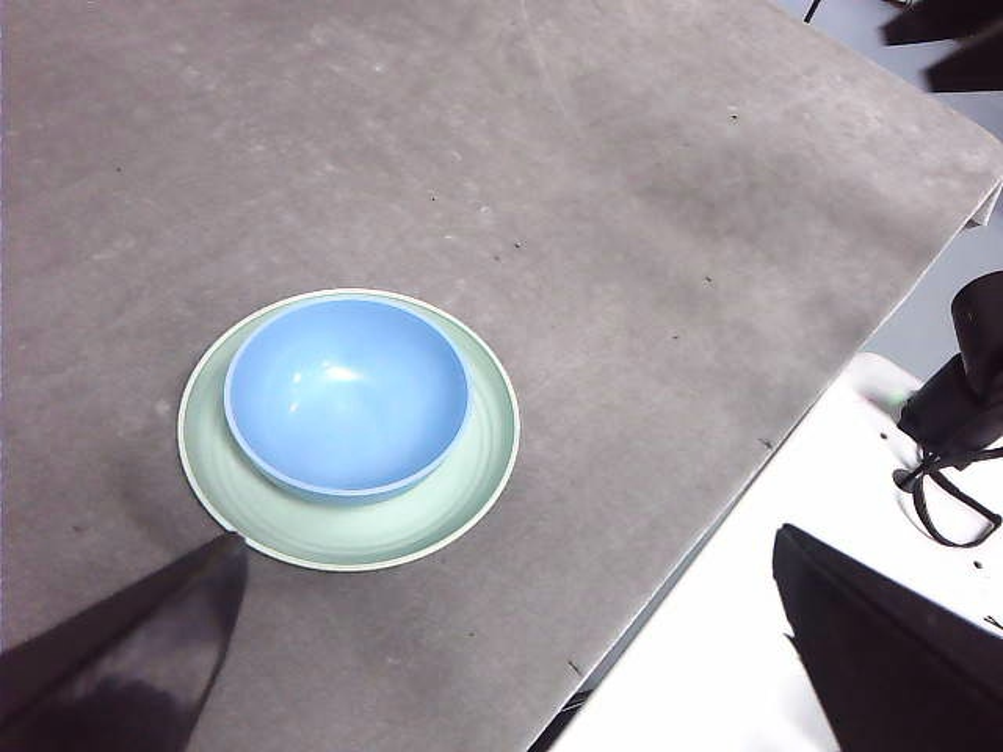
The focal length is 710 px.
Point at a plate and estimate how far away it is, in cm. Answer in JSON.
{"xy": [486, 455], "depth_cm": 44.8}
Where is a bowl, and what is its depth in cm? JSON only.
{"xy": [347, 395], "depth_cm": 46.7}
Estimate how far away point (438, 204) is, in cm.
59.0
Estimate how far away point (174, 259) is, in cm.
50.6
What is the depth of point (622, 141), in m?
0.694
